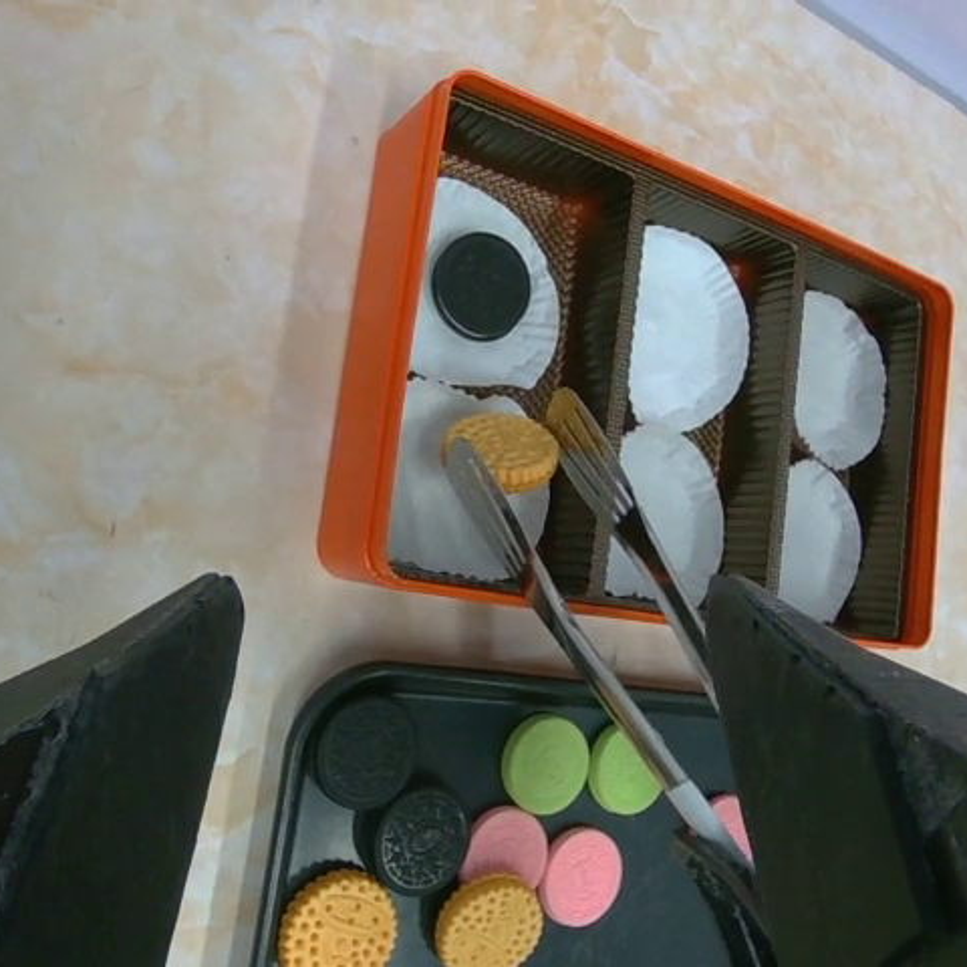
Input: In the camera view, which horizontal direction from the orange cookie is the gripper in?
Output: Left
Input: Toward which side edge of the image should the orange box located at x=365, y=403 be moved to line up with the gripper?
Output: Right
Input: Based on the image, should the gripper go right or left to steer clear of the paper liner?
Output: Right
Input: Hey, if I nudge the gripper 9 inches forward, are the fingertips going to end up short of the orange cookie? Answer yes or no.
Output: No
